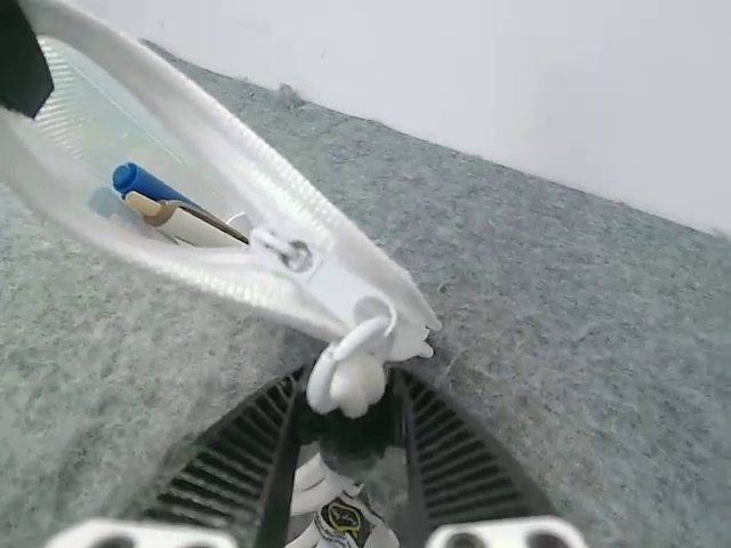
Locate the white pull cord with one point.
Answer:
[343,383]

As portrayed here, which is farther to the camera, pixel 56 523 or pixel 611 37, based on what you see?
pixel 611 37

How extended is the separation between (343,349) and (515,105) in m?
0.350

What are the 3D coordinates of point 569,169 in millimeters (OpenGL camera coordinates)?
(151, 82, -403)

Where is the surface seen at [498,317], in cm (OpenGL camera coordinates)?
(6.6, -2.4, -27.9)

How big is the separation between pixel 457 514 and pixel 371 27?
434mm

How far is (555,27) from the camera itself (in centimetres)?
36.2

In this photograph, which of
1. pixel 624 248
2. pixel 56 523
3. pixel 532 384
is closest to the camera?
pixel 56 523

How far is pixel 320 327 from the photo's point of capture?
0.116m

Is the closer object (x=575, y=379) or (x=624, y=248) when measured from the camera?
(x=575, y=379)

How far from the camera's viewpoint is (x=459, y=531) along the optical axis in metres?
0.079

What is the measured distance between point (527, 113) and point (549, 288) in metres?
0.175

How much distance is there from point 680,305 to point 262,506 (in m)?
0.279

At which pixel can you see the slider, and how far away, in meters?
(286, 252), 0.114 meters

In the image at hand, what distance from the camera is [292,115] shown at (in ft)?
1.471

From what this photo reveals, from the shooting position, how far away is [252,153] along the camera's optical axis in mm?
115

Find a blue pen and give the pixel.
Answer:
(143, 184)

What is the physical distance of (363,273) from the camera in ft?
0.382

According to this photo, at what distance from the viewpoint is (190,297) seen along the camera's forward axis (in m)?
0.287

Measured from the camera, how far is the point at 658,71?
0.340m
